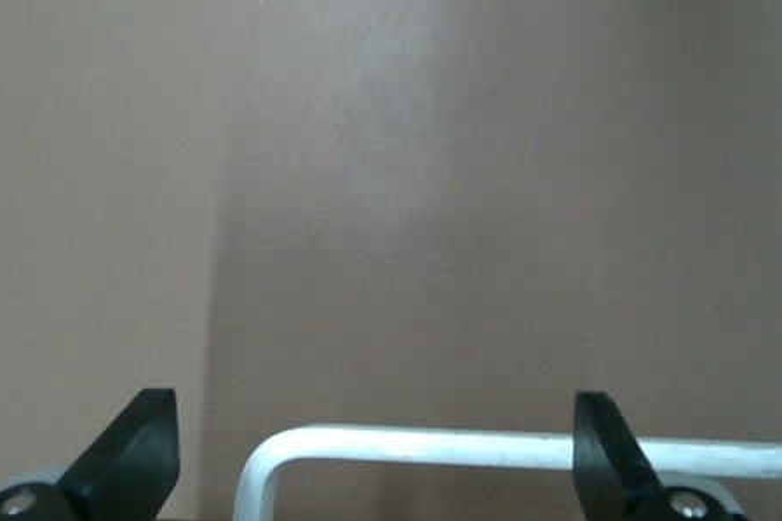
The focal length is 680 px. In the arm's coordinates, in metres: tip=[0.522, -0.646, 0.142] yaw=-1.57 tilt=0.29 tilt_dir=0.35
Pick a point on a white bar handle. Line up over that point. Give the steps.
White bar handle: at (469, 448)
Where the gripper would land: (385, 417)
Error right in the image ≈ 0.021 m
Error up in the image ≈ -0.009 m
Image right, in the arm's axes = (cos(yaw), sin(yaw)) = (cos(-1.57), sin(-1.57)) = (0.001, -1.000)
Image up, in the arm's axes = (-sin(yaw), cos(yaw)) = (1.000, 0.001)
Move = error right × image right + error up × image up = 0.021 × (0.001, -1.000) + (-0.009) × (1.000, 0.001) = (-0.009, -0.021) m
Target = tip + move = (0.522, -0.646) + (-0.009, -0.021) = (0.513, -0.667) m
Length of the move = √((-0.009)² + (-0.021)²) = 0.023 m
Lined up before the move (within 0.02 m)? 0.023 ≥ 0.02, so no
